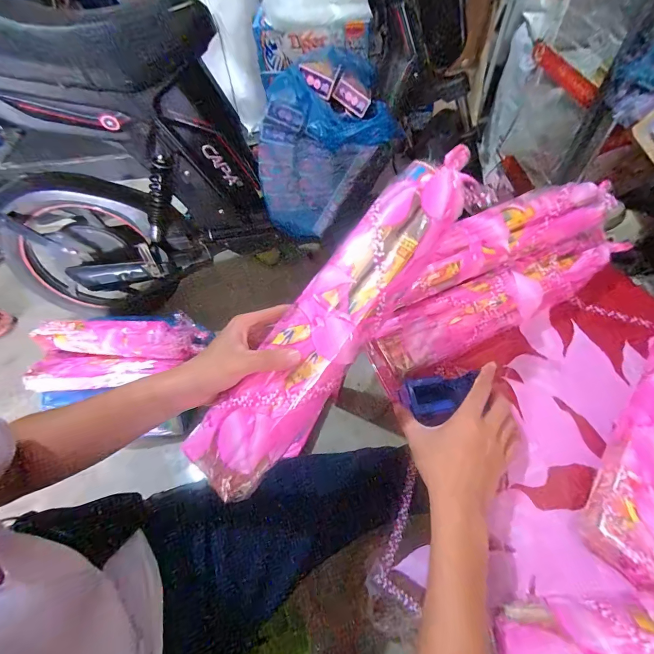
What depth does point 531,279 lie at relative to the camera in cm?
51.0

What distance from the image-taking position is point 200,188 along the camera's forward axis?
2.955ft

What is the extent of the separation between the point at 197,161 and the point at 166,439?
73.5cm

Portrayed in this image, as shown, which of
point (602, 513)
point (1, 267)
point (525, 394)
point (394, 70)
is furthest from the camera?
point (1, 267)

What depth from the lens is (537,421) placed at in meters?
0.46

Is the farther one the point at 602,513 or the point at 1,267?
the point at 1,267

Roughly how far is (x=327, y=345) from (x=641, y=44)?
3.579 feet

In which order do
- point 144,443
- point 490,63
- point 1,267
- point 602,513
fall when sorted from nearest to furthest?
point 602,513, point 144,443, point 1,267, point 490,63

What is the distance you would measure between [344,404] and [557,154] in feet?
3.30

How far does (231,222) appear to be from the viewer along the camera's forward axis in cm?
96.8

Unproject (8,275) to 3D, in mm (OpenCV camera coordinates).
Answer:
(-1169, -190, 1291)

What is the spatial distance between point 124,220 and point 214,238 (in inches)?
9.62

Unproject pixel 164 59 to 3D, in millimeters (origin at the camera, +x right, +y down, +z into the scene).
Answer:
(-346, -572, 750)

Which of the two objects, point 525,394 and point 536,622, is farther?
point 525,394

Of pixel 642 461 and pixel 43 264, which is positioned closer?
pixel 642 461

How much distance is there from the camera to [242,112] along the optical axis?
1.48 m

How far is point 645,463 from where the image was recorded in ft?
1.21

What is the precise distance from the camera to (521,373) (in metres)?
0.50

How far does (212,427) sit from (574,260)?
1.829 ft

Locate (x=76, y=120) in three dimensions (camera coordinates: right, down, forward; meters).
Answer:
(-0.522, -0.430, 0.731)

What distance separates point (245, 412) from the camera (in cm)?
35.0

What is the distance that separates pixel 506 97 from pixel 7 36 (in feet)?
5.41

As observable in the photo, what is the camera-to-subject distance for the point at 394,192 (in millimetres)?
349
